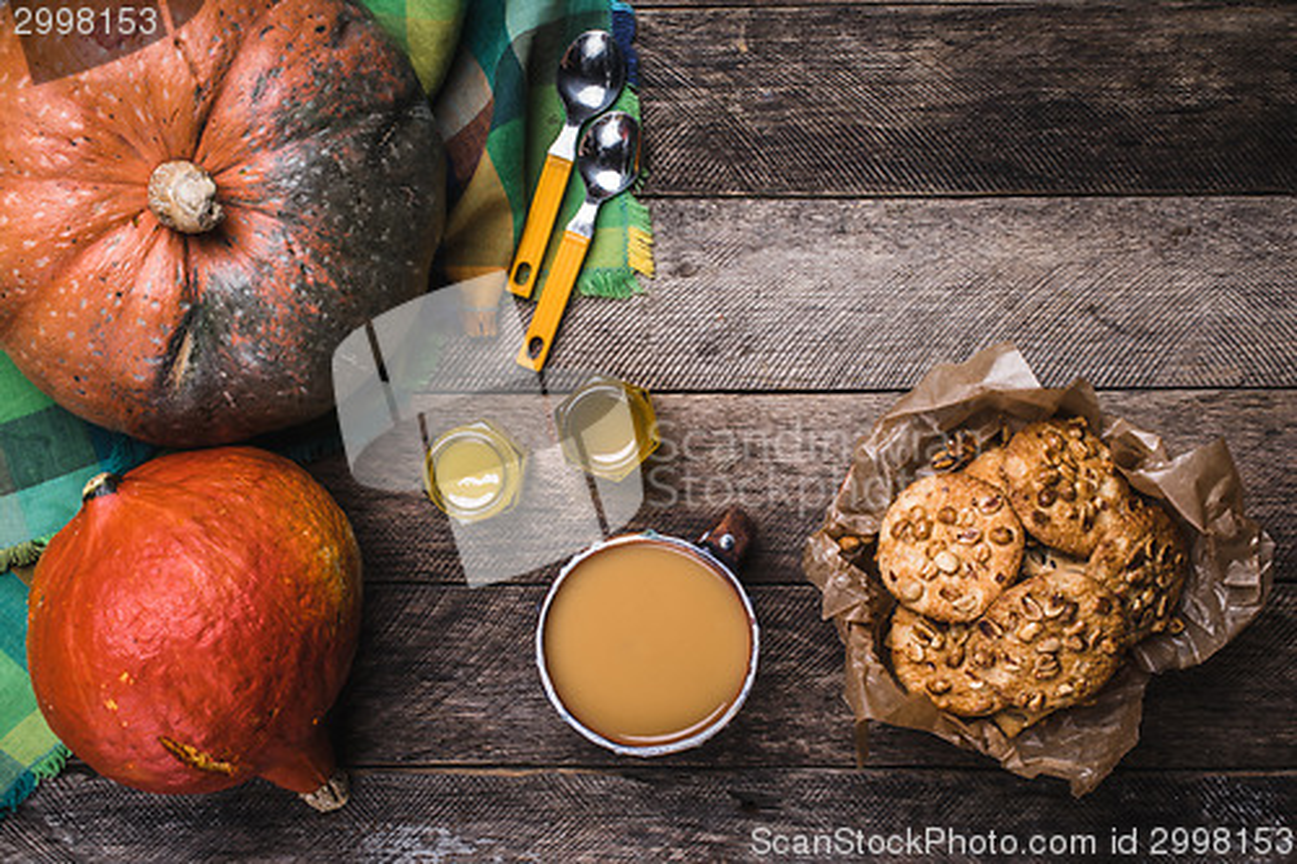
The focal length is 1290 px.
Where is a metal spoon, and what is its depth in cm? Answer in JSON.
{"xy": [579, 105], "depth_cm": 66.8}
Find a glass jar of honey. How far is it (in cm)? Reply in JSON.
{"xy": [608, 426], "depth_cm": 65.5}
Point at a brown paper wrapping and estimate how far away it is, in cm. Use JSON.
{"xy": [1140, 460], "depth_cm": 59.3}
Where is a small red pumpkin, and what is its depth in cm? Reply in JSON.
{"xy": [198, 624], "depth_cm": 55.5}
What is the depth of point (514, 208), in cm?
66.4
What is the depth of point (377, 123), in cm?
59.2
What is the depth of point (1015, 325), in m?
0.675
